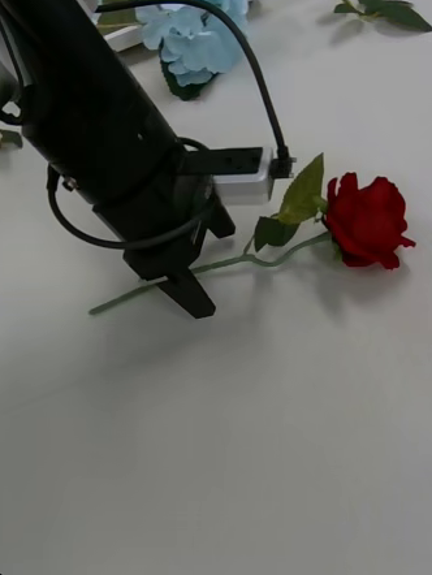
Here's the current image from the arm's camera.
> What's the distance to the spot at <4, 223> from the camera position? I need it in cm. Just the number.
63.1
> camera to the spot at <39, 377> longer than camera to the spot at <372, 493>? (Y/N)
Y.
> Is the camera closer to the spot at <417, 484> than to the spot at <309, 250>? (Y/N)
Y.
> Where along the depth axis is the spot at <171, 332>, counting from the camera? I need it in cm. Just the number.
47.6
> Tell me the distance from the camera to the spot at <338, 17>. I need it in cm. Just the number.
71.4
> The spot at <171, 332> and the spot at <39, 377>: distance? I need it in cm. Just the number.
13.3
